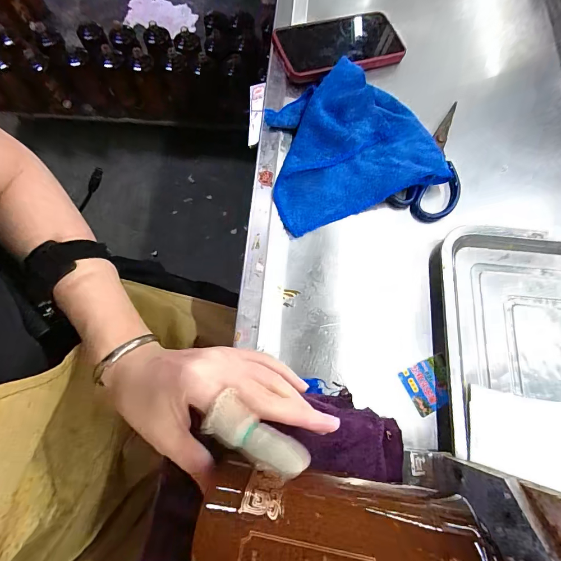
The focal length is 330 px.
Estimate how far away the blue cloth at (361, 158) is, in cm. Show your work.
Edge pixels: (273, 186), (459, 186)
Actual span ≈ 21.2 cm
Span in pixels = 459 - 273 = 186 px
Depth = focal length · actual span / span in pixels = 330 · 21.2 / 186 = 37.6 cm
